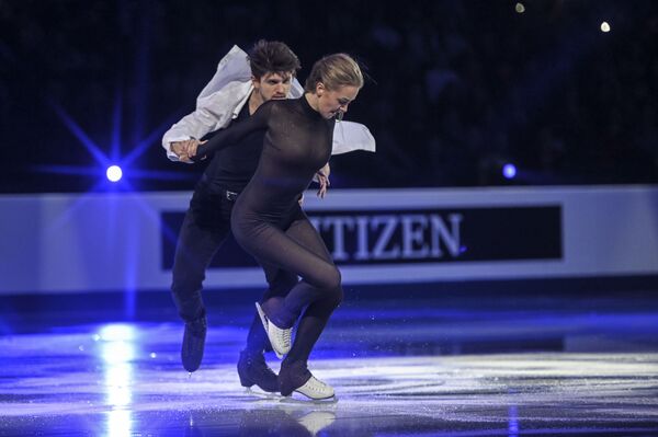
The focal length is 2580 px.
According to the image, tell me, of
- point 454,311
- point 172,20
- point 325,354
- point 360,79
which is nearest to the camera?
point 360,79

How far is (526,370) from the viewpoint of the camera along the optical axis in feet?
43.7

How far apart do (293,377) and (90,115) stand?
1205 cm

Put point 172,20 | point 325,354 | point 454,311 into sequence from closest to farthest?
point 325,354, point 454,311, point 172,20

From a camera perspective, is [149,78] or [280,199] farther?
[149,78]

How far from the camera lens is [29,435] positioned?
9.66 m

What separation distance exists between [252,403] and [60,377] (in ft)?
7.66

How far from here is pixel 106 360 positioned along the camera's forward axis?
14750 mm

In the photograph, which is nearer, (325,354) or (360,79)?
(360,79)

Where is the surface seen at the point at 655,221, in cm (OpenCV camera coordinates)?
(305, 3, 2414)

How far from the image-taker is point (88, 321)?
19.7 meters

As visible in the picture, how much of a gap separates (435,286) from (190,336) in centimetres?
1023

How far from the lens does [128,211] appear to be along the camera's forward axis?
71.6 feet

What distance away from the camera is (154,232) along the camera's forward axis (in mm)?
21891

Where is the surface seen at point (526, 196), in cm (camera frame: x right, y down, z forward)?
(180, -20, 2345)

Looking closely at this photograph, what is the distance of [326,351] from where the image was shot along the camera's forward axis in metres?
15.4

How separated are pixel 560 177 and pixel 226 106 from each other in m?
13.2

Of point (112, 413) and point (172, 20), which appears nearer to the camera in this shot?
point (112, 413)

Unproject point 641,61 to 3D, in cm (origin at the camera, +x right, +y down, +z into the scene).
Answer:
(324, -163, 2680)

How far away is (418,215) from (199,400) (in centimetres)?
1166

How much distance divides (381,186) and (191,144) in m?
12.2

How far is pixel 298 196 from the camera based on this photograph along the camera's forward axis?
37.3ft

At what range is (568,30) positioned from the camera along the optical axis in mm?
27000
